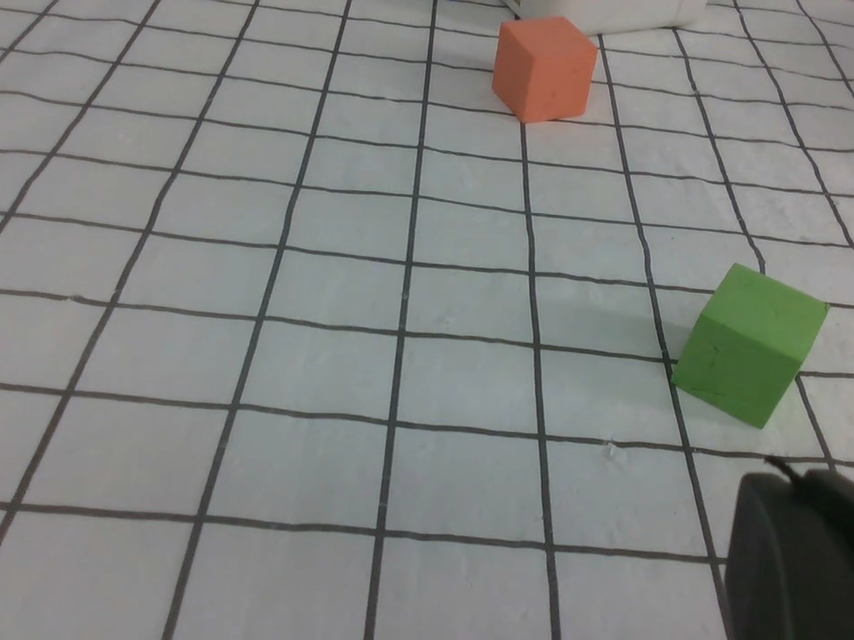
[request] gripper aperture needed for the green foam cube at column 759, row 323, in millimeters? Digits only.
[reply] 34
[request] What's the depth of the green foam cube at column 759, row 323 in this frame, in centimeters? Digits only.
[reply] 25.6
